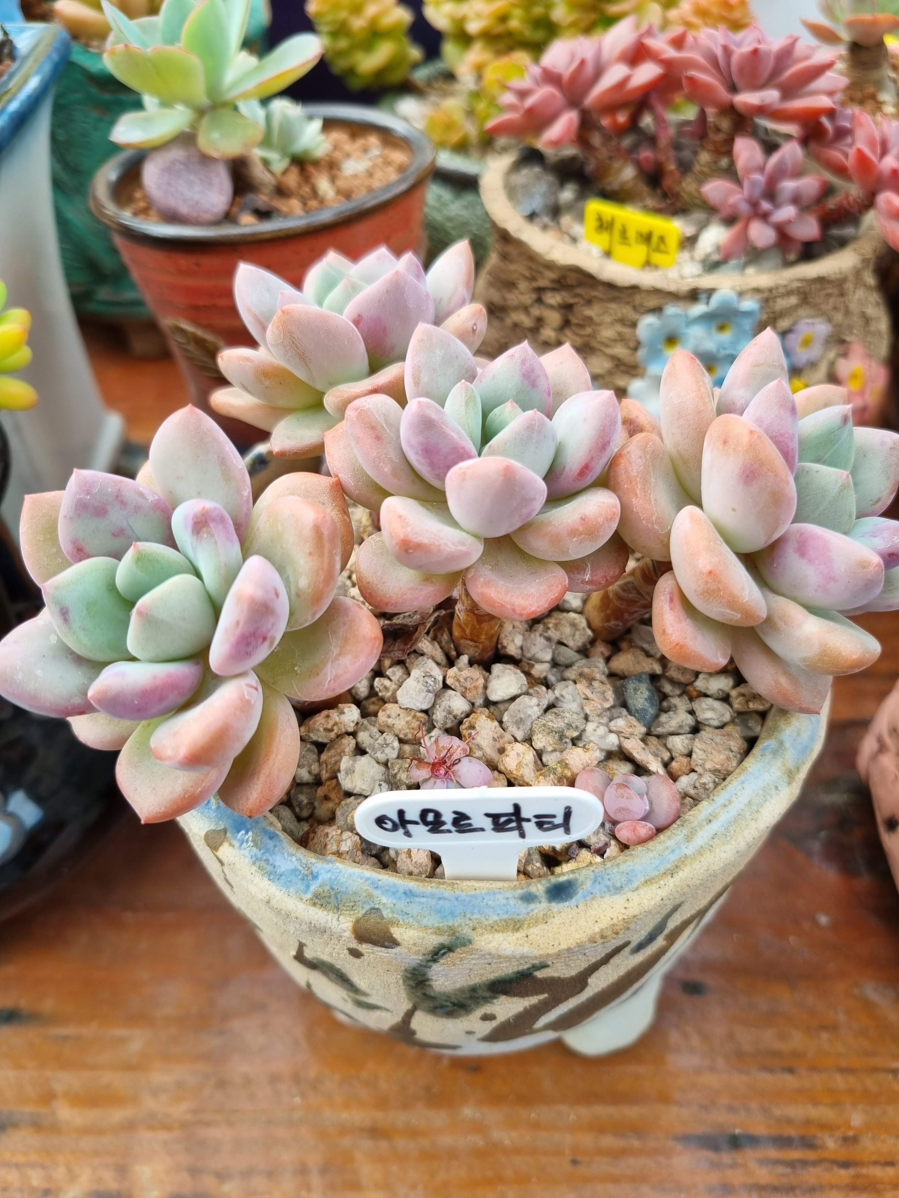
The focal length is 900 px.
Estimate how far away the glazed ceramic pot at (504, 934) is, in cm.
22.8
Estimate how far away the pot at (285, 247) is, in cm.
39.5
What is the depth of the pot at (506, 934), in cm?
22.8
